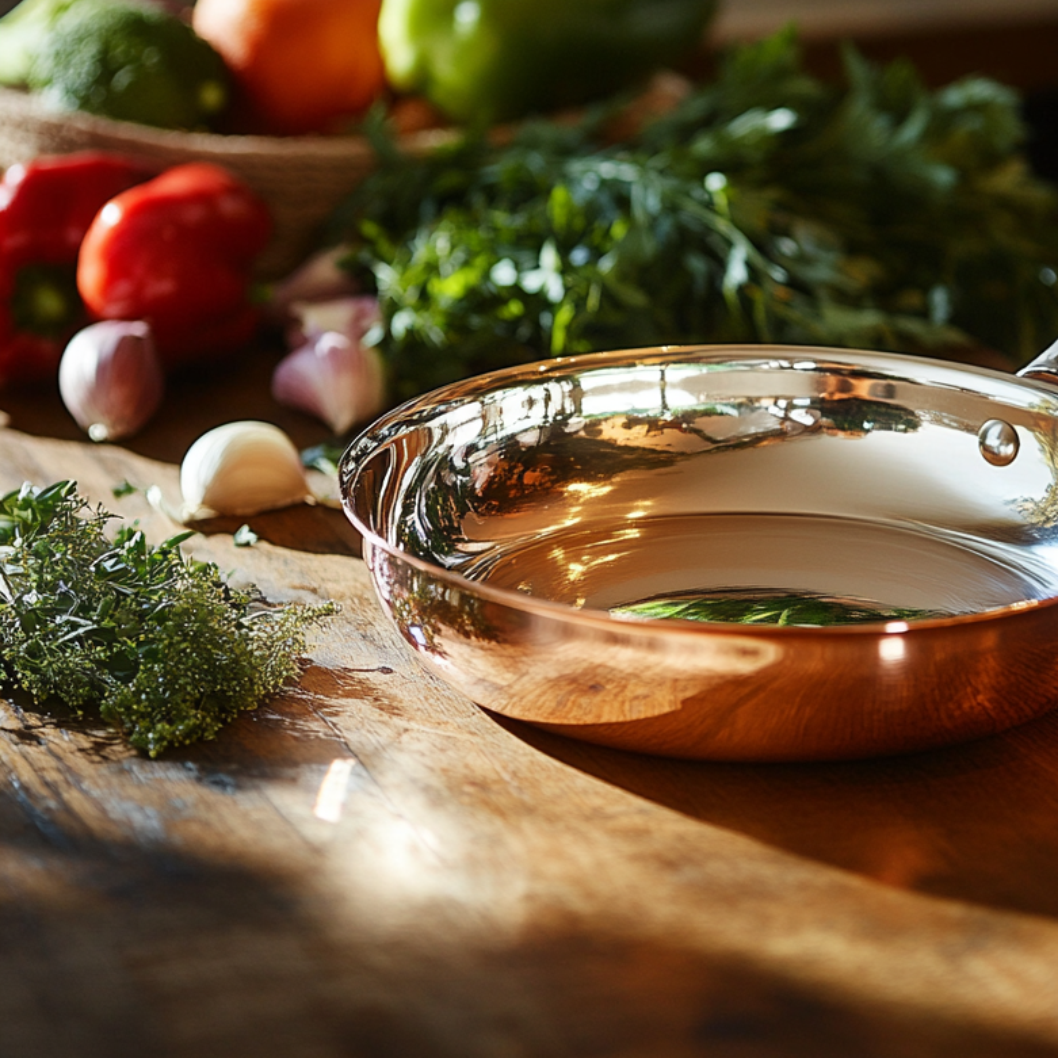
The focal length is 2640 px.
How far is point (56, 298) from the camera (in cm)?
89.5
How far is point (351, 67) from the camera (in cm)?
99.4
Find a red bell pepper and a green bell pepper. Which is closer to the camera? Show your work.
Red bell pepper: pixel (178, 260), depth ≈ 87.8 cm
Green bell pepper: pixel (543, 14), depth ≈ 100.5 cm
Compare the depths: 87.8 < 100.5
Answer: red bell pepper
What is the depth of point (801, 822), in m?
0.63
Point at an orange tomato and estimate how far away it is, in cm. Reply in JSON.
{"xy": [295, 33], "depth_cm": 97.6}
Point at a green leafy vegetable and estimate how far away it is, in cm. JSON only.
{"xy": [725, 225], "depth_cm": 87.6}
